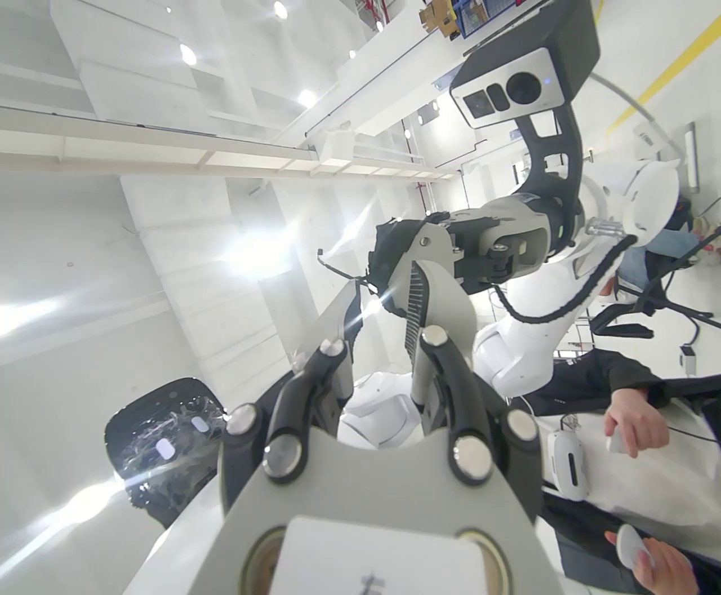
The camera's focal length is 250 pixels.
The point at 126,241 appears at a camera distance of 3820 millimetres.
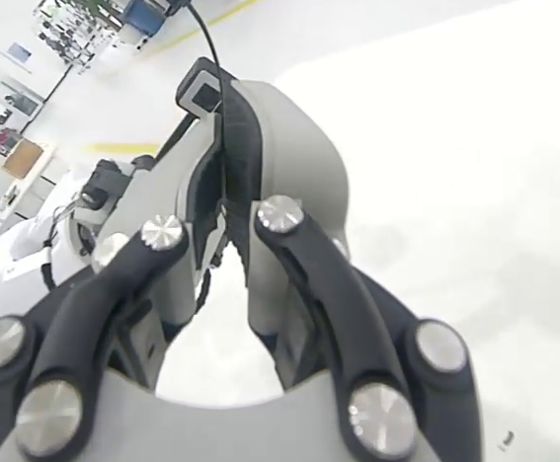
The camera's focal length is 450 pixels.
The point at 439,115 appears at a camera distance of 449 millimetres.
